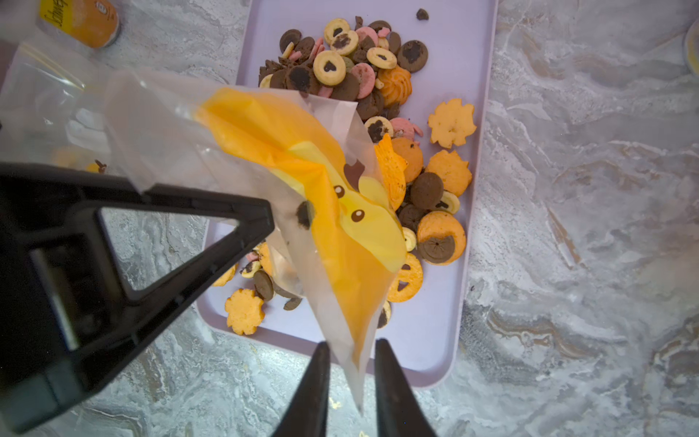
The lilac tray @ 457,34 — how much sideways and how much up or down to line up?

10.6 cm right, 12.9 cm up.

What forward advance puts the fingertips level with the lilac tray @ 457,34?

23.6 cm.

